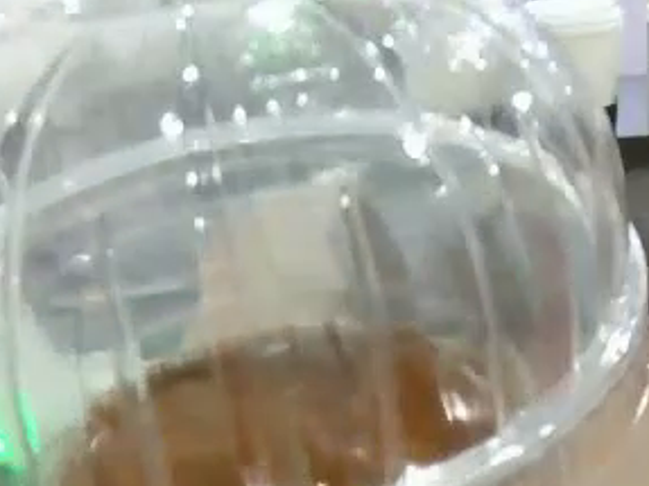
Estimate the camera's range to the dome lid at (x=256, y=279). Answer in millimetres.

Roughly 74 millimetres

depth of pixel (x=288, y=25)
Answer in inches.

Roughly 3.3 inches

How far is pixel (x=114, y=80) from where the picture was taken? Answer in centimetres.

Roughly 8.2 centimetres

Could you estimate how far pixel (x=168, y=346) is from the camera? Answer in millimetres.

Roughly 73 millimetres

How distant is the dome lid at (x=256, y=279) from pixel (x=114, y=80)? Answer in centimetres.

Roughly 2.6 centimetres

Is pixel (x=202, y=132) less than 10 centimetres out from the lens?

Yep

